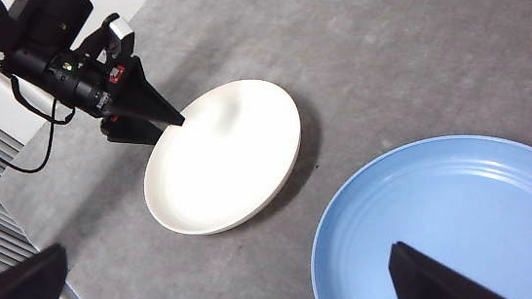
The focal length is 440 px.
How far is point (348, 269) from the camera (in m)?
0.348
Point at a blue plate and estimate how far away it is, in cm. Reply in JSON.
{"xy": [448, 196], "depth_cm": 33.9}
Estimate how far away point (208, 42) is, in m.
0.646
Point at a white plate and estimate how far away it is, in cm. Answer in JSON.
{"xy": [216, 168], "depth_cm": 48.6}
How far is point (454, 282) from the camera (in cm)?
9.6
